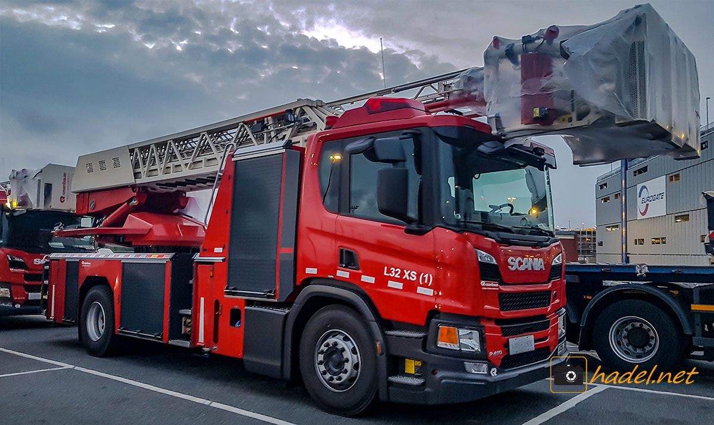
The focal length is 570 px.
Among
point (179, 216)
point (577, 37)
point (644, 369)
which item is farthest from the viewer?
point (179, 216)

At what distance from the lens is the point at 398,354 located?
16.4ft

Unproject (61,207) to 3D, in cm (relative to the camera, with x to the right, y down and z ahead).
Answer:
(-599, -10, 1159)

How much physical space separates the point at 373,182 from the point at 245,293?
2071 millimetres

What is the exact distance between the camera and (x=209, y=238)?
7.05m

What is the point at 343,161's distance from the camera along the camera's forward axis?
18.9ft

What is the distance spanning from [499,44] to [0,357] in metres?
8.20

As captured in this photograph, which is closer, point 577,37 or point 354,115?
point 577,37

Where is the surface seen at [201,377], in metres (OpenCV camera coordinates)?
(-1.98, 2.09, 7.26)

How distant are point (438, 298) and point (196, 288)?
358cm

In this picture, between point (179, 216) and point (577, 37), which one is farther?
point (179, 216)

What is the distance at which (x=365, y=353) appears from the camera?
17.0 feet

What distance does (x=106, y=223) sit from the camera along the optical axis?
31.9 feet

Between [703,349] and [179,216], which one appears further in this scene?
[179,216]

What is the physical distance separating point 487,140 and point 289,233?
2233mm

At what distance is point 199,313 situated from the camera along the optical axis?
7078mm

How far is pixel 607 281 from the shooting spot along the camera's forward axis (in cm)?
762

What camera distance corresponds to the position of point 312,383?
5582 mm

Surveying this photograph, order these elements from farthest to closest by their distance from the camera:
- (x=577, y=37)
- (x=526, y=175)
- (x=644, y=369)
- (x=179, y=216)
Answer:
(x=179, y=216), (x=644, y=369), (x=526, y=175), (x=577, y=37)

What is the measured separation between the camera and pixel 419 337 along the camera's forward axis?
489 cm

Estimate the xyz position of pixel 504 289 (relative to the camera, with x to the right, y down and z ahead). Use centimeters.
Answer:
(129, 67, 499)

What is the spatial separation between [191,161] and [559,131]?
18.0ft

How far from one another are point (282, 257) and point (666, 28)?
4.29 m
